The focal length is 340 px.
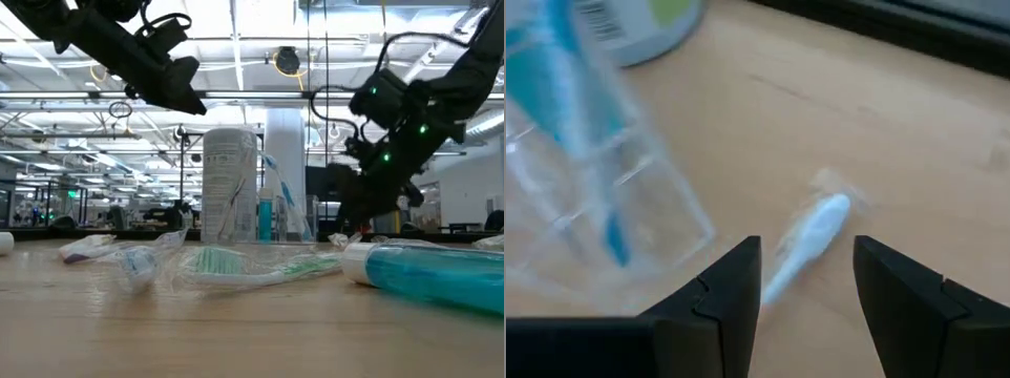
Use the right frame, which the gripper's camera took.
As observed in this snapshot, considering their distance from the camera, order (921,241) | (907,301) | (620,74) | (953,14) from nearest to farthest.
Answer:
(907,301) → (921,241) → (953,14) → (620,74)

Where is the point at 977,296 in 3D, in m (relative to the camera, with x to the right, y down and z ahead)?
(0.043, 0.021, 0.064)

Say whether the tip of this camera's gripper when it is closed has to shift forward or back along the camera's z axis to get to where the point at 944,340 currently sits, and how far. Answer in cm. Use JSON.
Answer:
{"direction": "back", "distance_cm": 5.1}

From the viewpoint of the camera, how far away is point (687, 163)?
17.6 cm

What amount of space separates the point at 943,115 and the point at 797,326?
12.9cm

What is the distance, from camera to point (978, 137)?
0.16m

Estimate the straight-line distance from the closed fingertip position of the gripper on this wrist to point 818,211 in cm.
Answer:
4.3

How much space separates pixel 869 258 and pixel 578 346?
7.2cm

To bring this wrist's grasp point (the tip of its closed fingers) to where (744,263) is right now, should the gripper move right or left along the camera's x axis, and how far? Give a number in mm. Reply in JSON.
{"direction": "left", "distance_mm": 19}

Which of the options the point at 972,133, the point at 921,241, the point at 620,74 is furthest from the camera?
the point at 620,74

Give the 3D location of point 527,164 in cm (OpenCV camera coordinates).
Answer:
(-12.5, -1.3, 18.9)

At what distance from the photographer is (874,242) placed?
97mm

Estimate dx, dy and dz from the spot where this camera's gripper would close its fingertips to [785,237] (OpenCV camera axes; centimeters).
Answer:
(-0.4, 0.2, 4.0)

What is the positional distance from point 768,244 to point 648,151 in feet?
0.28

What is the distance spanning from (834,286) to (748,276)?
0.07 meters

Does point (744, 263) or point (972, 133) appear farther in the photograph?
point (972, 133)

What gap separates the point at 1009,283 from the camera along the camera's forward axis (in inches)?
5.01

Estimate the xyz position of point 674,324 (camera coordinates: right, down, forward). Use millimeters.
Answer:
(-10, 16, 40)

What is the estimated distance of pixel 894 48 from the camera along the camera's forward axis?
0.20 m

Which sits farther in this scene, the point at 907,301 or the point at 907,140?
the point at 907,140

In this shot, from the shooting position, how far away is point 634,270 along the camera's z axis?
151 millimetres

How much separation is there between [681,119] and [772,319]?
0.12m

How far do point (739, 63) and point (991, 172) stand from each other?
15.0 centimetres

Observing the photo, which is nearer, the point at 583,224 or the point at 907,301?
the point at 907,301

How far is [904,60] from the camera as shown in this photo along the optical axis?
0.19 meters

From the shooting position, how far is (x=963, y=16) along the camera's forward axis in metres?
0.18

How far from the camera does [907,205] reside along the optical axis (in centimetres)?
14.9
